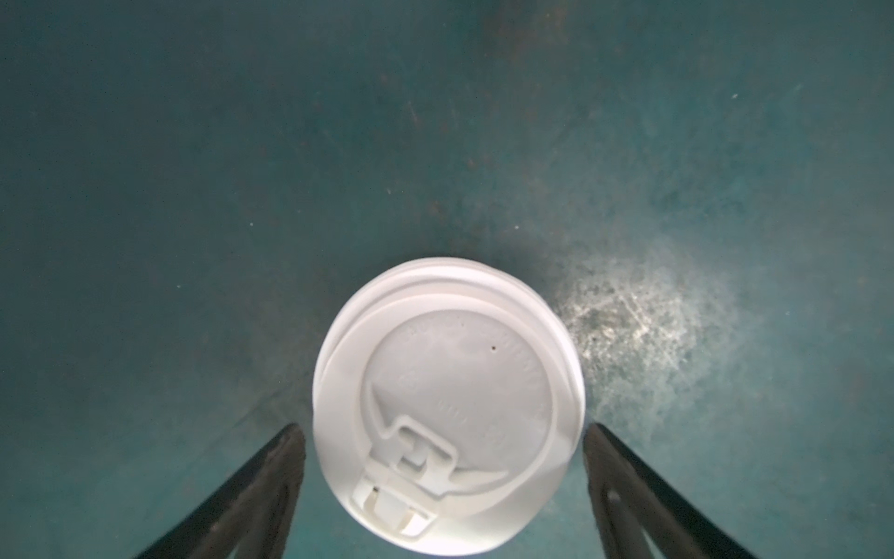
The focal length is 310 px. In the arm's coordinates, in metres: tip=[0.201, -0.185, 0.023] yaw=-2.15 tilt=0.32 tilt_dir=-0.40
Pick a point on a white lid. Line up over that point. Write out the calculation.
White lid: at (448, 381)
Where the gripper would land: (443, 448)
Offset right in the image ≈ 0.001 m
Offset up in the image ≈ 0.022 m
Image right, in the arm's axes = (cos(yaw), sin(yaw)) = (cos(-2.15), sin(-2.15)) = (-0.547, -0.837)
Image up, in the arm's axes = (-sin(yaw), cos(yaw)) = (0.837, -0.547)
Move = offset right * image right + offset up * image up = 0.001 * (-0.547, -0.837) + 0.022 * (0.837, -0.547) = (0.018, -0.013) m
Goal = tip + move = (0.201, -0.185) + (0.018, -0.013) = (0.219, -0.198) m
Length of the move = sqrt(0.018^2 + (-0.013)^2) = 0.022 m
Lined up to begin with (within 0.02 m)? 0.022 >= 0.02, so no
